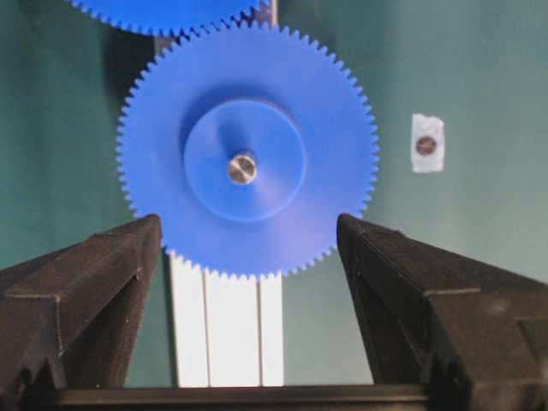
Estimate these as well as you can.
- From this vantage point, how far off is the point at (335,348)? [cm] Return JSON.
- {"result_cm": 33.4}
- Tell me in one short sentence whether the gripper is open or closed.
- The gripper is open.
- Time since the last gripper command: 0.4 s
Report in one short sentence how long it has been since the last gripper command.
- It has been 0.4 s since the last gripper command.
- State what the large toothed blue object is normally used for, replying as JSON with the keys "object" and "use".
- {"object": "blue gear", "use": "transmitting rotation to other meshing gears"}
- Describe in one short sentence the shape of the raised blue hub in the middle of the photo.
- The raised hub is round.
